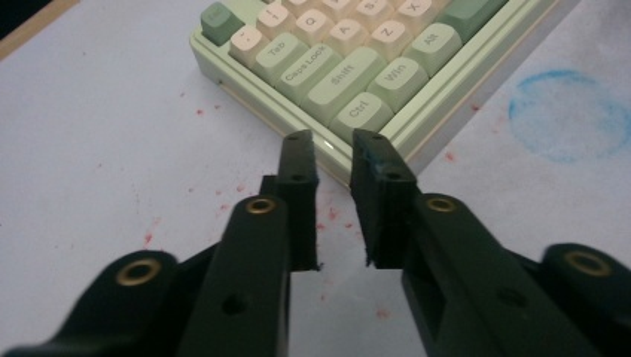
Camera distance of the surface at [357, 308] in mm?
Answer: 127 mm.
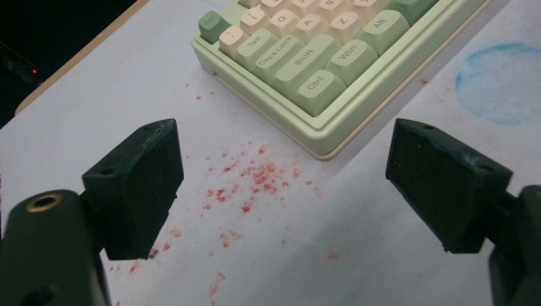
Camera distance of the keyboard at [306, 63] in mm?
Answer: 145 mm.
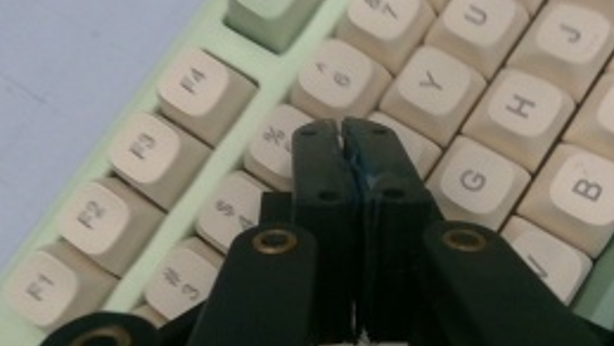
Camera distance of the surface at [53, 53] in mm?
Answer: 187 mm.
